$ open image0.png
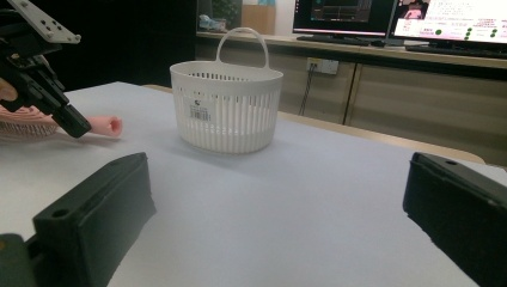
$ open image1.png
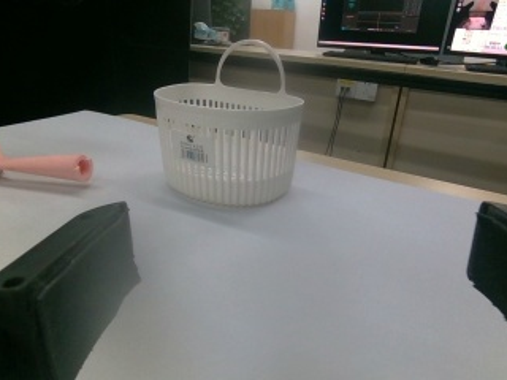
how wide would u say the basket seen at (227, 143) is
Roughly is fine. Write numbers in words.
fourteen centimetres
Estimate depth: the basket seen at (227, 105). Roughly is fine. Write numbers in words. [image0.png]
thirty-two centimetres
